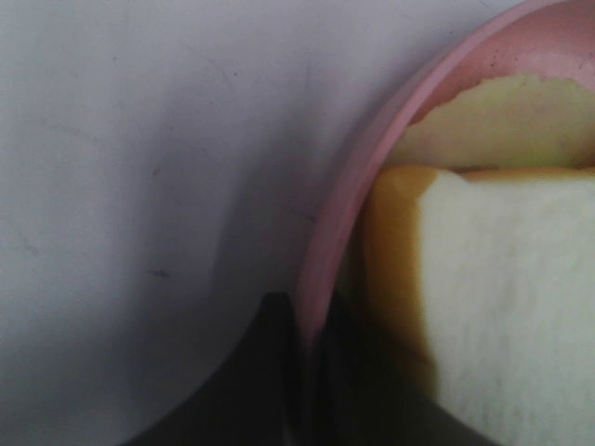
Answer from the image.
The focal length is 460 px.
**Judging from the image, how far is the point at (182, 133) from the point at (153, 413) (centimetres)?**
about 7.1 cm

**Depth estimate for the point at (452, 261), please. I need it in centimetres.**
about 10.8 cm

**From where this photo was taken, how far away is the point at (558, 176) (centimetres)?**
about 12.0 cm

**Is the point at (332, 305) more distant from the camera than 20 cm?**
nope

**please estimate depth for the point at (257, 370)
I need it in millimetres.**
about 80 mm

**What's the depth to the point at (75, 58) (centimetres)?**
about 11.2 cm

